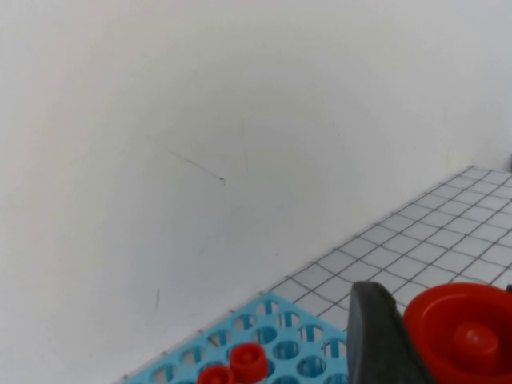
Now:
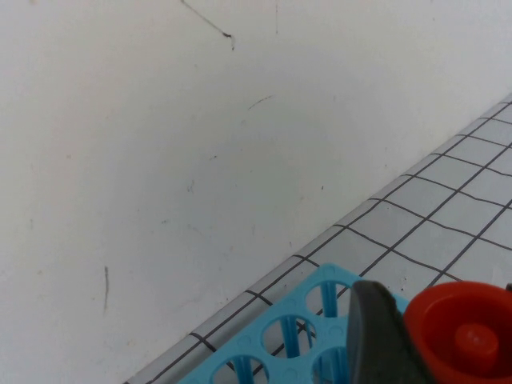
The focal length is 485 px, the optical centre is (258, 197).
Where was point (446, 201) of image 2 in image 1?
[350, 265]
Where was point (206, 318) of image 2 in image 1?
[205, 324]
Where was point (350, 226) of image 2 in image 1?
[293, 277]
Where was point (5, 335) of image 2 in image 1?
[111, 319]
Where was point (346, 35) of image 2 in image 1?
[286, 174]
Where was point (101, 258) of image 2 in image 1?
[155, 286]
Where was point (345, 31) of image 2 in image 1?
[284, 173]
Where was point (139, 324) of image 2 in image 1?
[170, 322]
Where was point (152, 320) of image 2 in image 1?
[177, 321]
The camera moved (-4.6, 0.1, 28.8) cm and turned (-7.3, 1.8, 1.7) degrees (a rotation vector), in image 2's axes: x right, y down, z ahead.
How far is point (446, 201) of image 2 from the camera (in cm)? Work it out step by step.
In image 1: (350, 265)
Lens distortion: small
With the camera's turn undone = (350, 265) rotated by (7.3, -1.8, -1.7) degrees = (335, 200)
Disparity in x = 335 - 446 = -111 px
Pixels from centre = 335 - 258 = 77 px
Depth = (focal length · move right - pixels from centre · move ahead) / disparity = (485 · (-4.6) - 77 · 28.8) / (-111) = (-2231 - 2217.6) / (-111) = -4448.6 / (-111) = 40.1 cm
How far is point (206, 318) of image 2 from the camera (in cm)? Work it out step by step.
In image 1: (205, 324)
Lens distortion: small
With the camera's turn undone = (205, 324) rotated by (7.3, -1.8, -1.7) degrees = (194, 262)
Disparity in y = 262 - 318 = -56 px
Pixels from centre = 262 - 197 = 65 px
Depth = (focal length · move down - pixels from centre · move ahead) / disparity = (485 · 0.1 - 65 · 28.8) / (-56) = (48.5 - 1872) / (-56) = -1823.5 / (-56) = 32.6 cm
